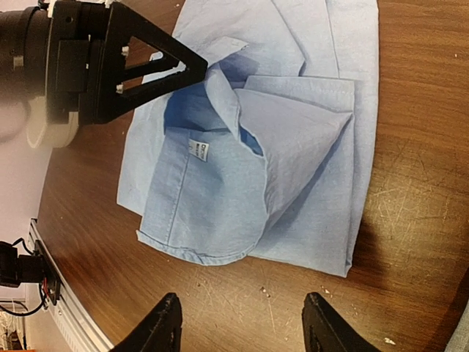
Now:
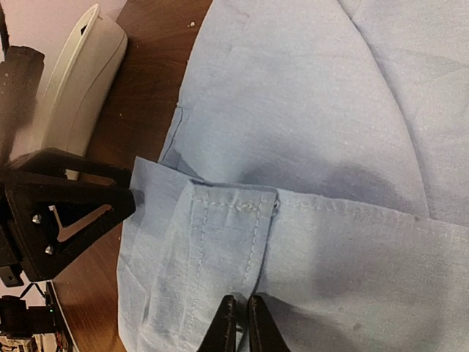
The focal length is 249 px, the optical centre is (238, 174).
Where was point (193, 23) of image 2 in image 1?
[177, 5]
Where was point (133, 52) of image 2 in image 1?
hidden
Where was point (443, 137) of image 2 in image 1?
[293, 7]
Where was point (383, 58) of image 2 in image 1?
out of view
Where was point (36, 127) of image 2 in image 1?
[37, 101]
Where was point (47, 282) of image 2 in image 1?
[37, 240]
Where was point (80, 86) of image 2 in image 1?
hidden
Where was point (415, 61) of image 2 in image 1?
out of view
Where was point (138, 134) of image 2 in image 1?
hidden
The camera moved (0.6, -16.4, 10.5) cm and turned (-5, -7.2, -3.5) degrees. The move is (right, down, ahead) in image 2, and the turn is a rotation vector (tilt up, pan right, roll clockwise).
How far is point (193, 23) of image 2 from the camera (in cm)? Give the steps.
In image 1: (177, 5)
Lens distortion: too large to triangulate
Estimated depth ≈ 22.5 cm
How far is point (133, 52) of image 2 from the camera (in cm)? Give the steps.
In image 1: hidden, so can't triangulate
Estimated depth ≈ 31.1 cm
